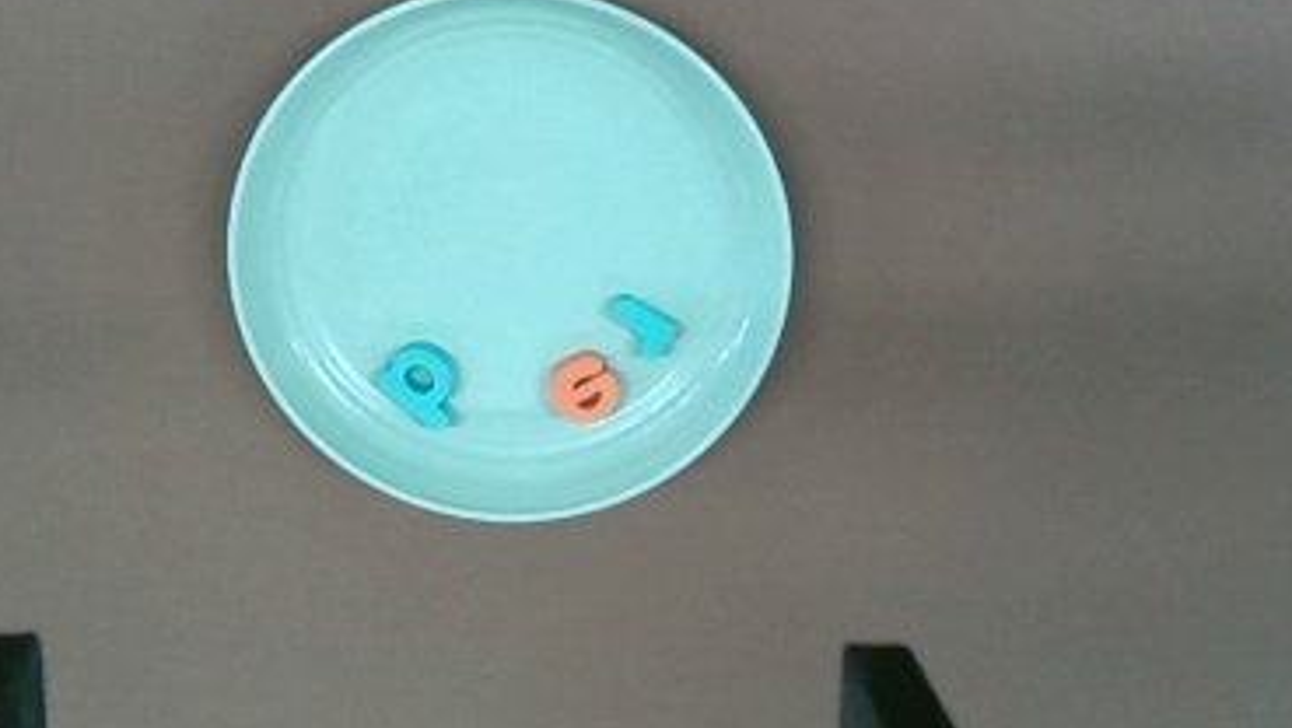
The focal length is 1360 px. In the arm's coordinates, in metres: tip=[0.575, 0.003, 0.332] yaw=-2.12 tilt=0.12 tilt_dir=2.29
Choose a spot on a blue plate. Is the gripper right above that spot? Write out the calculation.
Blue plate: pixel (509, 253)
Spot straight below the gripper: (535, 141)
Offset right in the picture ≈ -0.010 m
Offset up in the picture ≈ -0.043 m
Picture right, in the arm's axes = (cos(yaw), sin(yaw)) = (cos(-2.12), sin(-2.12)) = (-0.522, -0.853)
Picture up, in the arm's axes = (-sin(yaw), cos(yaw)) = (0.853, -0.522)
Move = offset right × picture right + offset up × picture up = -0.010 × (-0.522, -0.853) + (-0.043) × (0.853, -0.522) = (-0.031, 0.031) m
Goal = tip + move = (0.575, 0.003) + (-0.031, 0.031) = (0.544, 0.034) m
Length of the move = √((-0.031)² + 0.031²) = 0.044 m
Lined up (within 0.02 m)? 0.044 ≥ 0.02, so no
